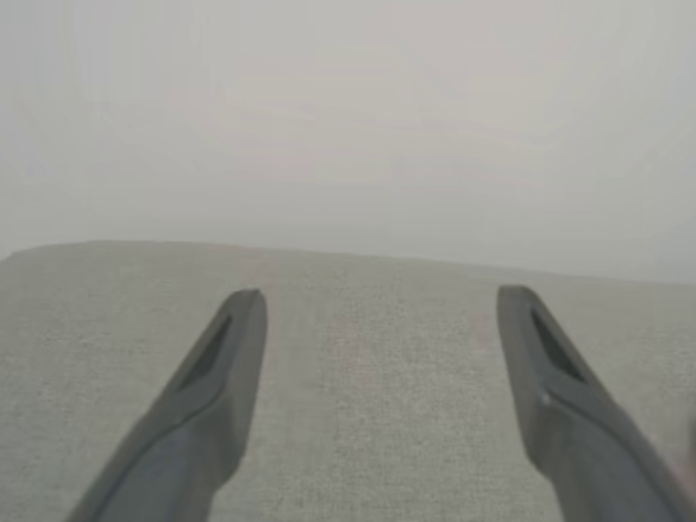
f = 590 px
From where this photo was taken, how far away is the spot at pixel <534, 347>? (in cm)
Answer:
Looks like 8.7 cm.
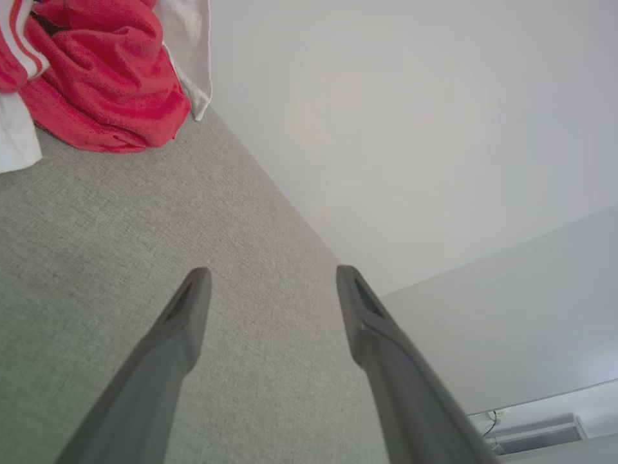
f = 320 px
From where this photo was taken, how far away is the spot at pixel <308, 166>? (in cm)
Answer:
Looks like 60.8 cm.
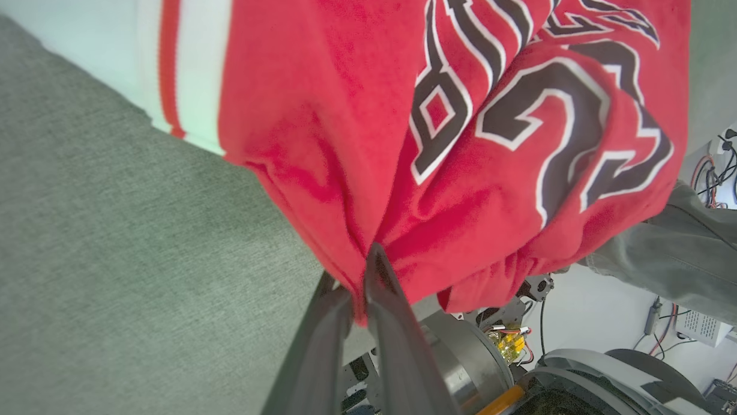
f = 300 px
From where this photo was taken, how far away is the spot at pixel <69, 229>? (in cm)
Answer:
Looks like 10.2 cm.
